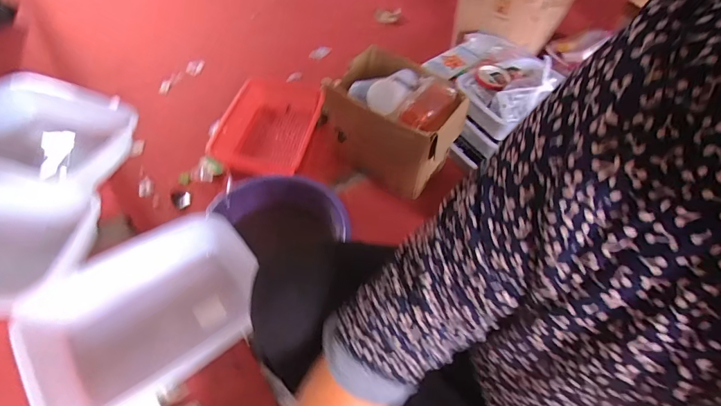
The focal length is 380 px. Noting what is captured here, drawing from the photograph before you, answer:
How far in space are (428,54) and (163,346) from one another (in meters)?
1.542

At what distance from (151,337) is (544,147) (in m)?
0.596

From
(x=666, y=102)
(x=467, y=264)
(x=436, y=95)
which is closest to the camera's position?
(x=666, y=102)

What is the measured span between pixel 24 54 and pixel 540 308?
134.7 centimetres

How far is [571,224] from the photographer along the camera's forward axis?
0.175 meters

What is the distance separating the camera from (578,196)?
0.555ft

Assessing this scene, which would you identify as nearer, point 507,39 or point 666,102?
point 666,102

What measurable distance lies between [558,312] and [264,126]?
1105 millimetres

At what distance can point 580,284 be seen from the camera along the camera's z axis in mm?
186

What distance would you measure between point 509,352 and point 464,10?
130.1 centimetres

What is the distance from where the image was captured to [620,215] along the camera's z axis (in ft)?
0.547

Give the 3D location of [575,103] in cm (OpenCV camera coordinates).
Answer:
(10.0, -4.6, 17.8)

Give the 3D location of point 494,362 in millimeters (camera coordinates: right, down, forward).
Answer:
(91, 108, 259)

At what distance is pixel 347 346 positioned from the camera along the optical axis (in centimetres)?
29.5

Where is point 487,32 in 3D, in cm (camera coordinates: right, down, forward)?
(43.5, -58.3, 131.9)

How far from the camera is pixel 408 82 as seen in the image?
88.8 centimetres

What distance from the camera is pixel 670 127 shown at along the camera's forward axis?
15.1cm

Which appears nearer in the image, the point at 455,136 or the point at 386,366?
the point at 386,366

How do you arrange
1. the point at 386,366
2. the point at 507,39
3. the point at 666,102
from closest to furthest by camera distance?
the point at 666,102
the point at 386,366
the point at 507,39

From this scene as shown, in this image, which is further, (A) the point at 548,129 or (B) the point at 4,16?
(B) the point at 4,16

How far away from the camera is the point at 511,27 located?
4.185 feet

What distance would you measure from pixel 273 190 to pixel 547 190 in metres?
0.727

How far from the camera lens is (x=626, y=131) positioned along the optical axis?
0.499 ft
